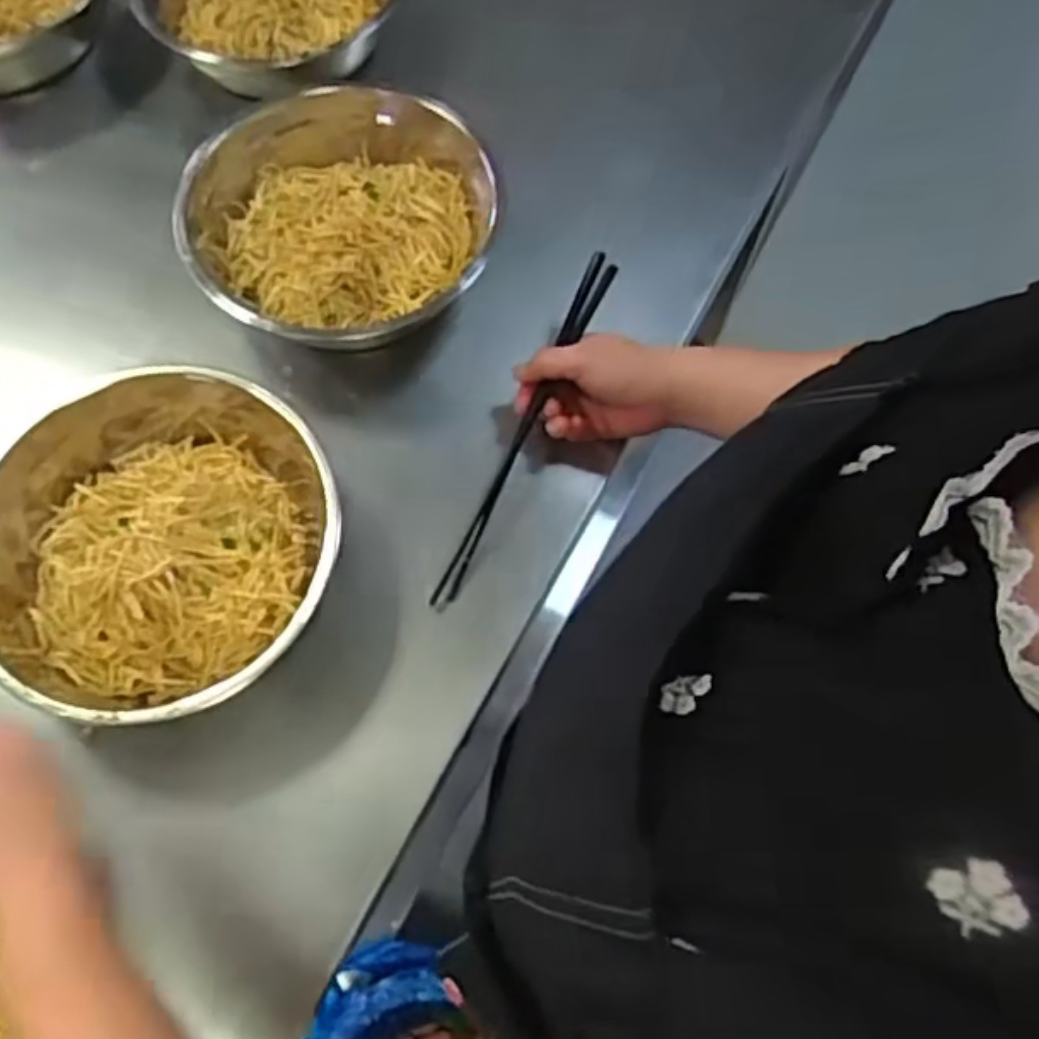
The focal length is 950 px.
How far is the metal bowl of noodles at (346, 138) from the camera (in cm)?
73.9
